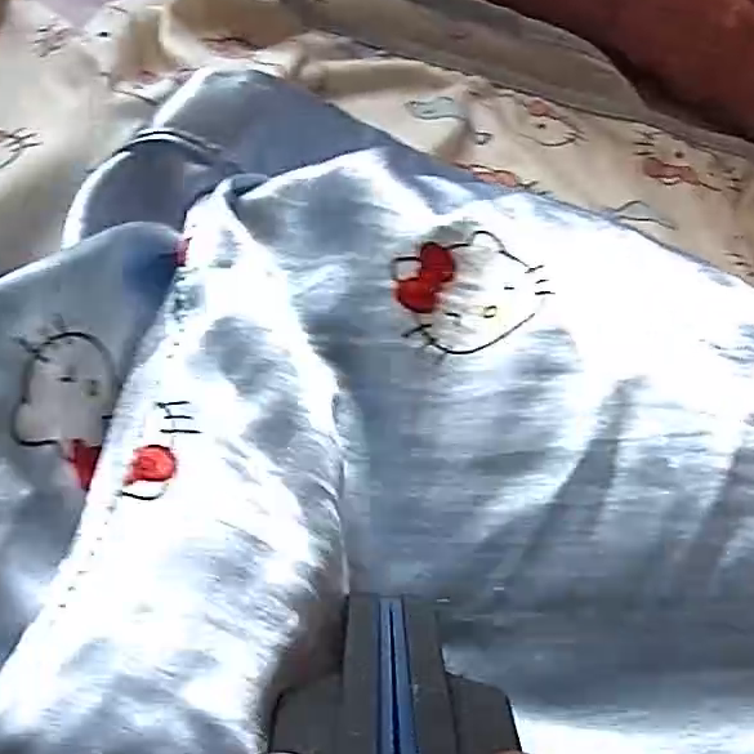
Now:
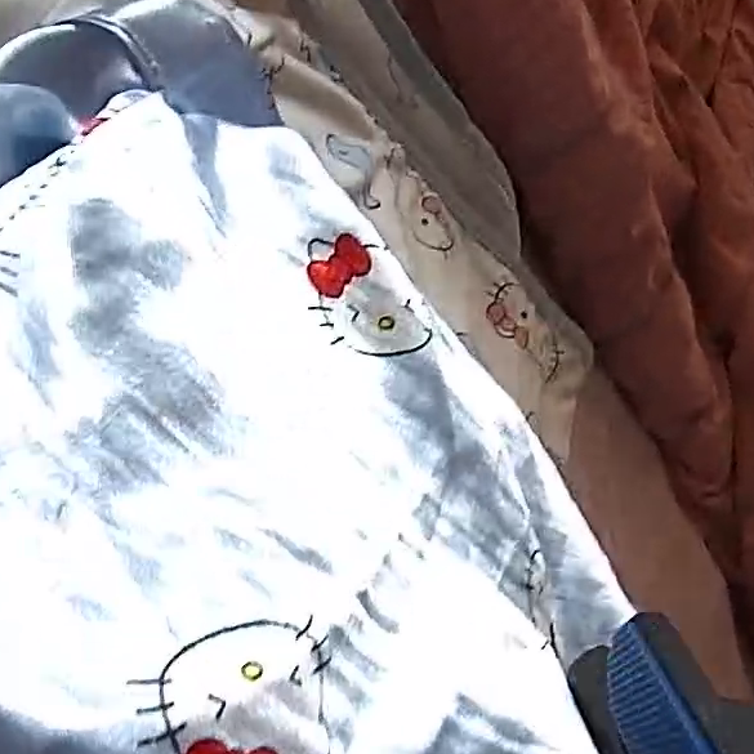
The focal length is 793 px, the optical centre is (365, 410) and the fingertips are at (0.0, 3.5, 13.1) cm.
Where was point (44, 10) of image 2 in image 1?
[88, 156]
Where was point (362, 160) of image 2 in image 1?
[451, 107]
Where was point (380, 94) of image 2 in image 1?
[432, 43]
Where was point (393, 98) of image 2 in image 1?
[446, 39]
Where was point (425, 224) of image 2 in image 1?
[543, 128]
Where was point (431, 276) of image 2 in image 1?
[572, 170]
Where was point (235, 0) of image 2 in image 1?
[251, 47]
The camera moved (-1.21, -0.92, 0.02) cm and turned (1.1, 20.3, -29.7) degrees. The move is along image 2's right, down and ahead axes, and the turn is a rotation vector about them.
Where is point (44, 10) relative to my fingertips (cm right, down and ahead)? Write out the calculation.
Match in image 1: (88, 156)
Lens distortion: too large to triangulate
Estimated depth: about 14.2 cm
Right of the camera: about -6.8 cm
Down from the camera: about -8.4 cm
Offset = (right, down, depth) - fingertips = (-6.8, -8.4, 14.2) - (0.0, 3.5, 13.1) = (-6.8, -11.9, 1.1) cm
Is that point where the fingertips would close? no
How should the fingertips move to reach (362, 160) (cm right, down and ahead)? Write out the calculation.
Match in image 1: (451, 107)
Lens distortion: too large to triangulate
Estimated depth: about 26.0 cm
Right of the camera: about -0.1 cm
Down from the camera: about -8.5 cm
Offset = (right, down, depth) - fingertips = (-0.1, -8.5, 26.0) - (0.0, 3.5, 13.1) = (-0.1, -12.0, 12.9) cm
Is that point where the fingertips would close? no
